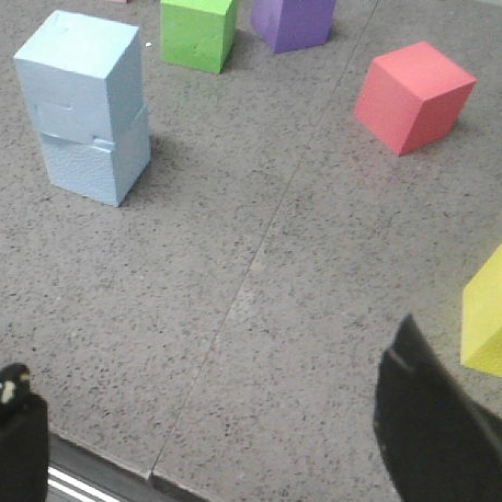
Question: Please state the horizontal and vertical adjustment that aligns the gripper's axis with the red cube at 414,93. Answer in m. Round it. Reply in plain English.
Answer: To line the gripper up with the red cube at 414,93 in its own frame, it should move 0.17 meters right and 0.04 meters up.

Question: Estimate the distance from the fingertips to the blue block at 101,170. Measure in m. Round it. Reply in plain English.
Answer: The blue block at 101,170 sits 0.30 meters from the gripper's fingertips.

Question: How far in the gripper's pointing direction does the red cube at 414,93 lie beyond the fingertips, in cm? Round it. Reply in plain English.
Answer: The forward offset of the red cube at 414,93 from the gripper's fingertips along the approach axis is 35 centimeters.

